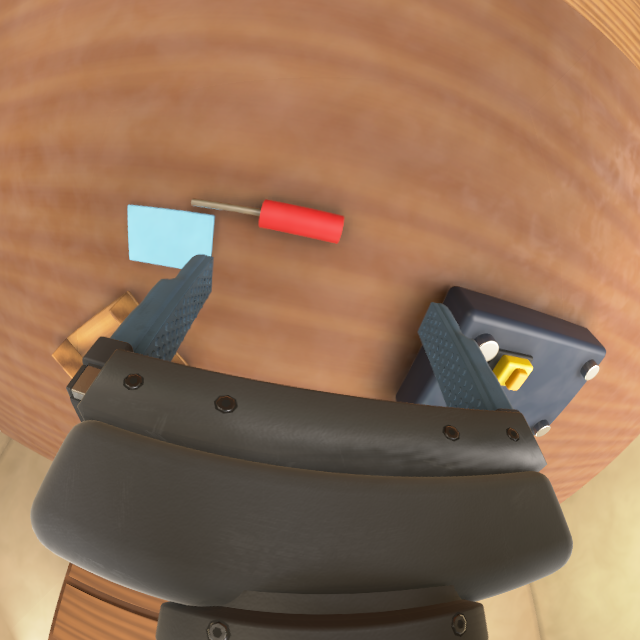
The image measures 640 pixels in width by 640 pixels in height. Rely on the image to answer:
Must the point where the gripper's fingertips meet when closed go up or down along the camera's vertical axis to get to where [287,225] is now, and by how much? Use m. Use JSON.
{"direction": "up", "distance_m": 0.056}

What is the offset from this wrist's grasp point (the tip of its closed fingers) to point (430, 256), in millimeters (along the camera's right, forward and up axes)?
(92, 95, 42)

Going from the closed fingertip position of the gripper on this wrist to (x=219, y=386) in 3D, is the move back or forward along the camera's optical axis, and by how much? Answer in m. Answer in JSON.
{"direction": "back", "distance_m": 0.091}

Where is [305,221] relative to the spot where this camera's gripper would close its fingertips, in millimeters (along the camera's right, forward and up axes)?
(-12, 60, 58)

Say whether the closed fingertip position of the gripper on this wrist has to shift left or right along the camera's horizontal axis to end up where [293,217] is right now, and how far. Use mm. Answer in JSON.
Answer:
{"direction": "left", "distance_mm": 20}

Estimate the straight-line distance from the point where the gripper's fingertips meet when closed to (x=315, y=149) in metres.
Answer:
0.123

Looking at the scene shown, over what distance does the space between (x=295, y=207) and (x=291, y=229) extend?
0.017 m

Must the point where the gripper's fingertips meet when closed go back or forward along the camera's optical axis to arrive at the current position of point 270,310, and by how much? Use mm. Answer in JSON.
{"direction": "forward", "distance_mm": 128}

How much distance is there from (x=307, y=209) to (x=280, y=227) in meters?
0.024

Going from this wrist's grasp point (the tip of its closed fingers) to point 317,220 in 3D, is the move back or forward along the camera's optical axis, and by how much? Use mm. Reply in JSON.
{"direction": "forward", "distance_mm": 61}

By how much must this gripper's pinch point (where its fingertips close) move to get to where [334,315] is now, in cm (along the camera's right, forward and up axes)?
(1.2, 12.9, -0.8)

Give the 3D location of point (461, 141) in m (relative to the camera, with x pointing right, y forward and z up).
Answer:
(0.108, 0.192, 0.136)

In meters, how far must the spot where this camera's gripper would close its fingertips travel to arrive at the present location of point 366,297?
0.125

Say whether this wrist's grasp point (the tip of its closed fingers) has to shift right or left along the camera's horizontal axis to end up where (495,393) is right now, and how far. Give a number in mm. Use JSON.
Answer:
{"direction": "right", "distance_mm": 63}

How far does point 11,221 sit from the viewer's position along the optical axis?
8.55 inches

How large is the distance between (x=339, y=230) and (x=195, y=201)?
4.41 inches

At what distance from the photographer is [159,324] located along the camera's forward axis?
0.300ft

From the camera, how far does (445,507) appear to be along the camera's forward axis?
47 millimetres

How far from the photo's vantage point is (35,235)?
0.754ft

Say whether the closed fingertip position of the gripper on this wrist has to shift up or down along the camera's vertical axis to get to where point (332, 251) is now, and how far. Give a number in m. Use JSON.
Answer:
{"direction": "up", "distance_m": 0.044}
